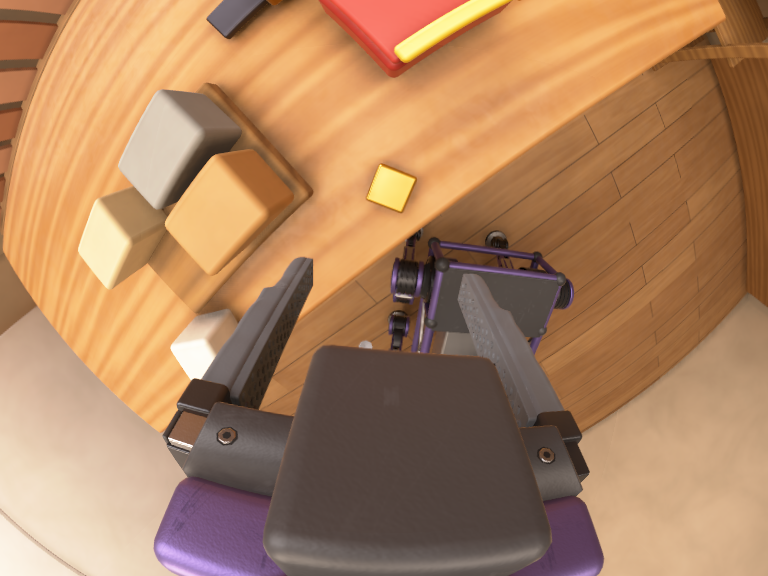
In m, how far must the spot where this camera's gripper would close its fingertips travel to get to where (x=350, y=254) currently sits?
0.236

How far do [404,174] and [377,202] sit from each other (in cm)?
4.5

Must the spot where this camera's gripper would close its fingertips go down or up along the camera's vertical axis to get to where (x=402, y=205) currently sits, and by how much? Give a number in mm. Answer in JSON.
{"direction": "up", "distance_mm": 91}

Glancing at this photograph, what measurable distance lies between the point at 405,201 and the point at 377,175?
0.146 ft

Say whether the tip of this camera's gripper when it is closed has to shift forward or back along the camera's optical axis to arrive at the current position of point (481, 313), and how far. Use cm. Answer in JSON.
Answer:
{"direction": "back", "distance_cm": 3.8}

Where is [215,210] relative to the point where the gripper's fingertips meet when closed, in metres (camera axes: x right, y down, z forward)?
(-0.154, -0.065, 0.078)

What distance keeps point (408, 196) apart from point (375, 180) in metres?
0.042

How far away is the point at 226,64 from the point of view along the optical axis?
281 mm

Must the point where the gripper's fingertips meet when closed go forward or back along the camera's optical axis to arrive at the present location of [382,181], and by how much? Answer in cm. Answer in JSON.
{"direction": "forward", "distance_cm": 17.4}

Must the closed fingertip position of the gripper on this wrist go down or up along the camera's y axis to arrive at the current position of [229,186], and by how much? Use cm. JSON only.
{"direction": "up", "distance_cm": 8.3}

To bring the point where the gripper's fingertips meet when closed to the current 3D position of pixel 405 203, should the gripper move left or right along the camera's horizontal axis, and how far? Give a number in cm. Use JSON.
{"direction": "right", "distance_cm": 2.3}

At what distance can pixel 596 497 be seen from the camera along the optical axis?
4.593ft

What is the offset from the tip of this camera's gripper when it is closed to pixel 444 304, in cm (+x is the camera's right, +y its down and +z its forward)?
(13.6, 4.2, 53.5)

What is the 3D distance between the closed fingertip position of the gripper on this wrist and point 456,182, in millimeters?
235

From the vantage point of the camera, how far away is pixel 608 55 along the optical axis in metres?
0.253

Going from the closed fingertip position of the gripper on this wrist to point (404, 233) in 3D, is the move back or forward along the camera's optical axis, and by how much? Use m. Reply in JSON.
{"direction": "forward", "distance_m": 0.214}

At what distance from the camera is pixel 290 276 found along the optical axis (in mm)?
140

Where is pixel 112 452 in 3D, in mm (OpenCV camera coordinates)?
(-1171, 709, 846)

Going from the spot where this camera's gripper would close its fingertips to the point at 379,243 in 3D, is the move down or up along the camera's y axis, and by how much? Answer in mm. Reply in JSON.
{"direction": "up", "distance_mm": 51}

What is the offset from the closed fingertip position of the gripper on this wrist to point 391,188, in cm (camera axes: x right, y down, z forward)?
(0.7, -10.9, 17.7)
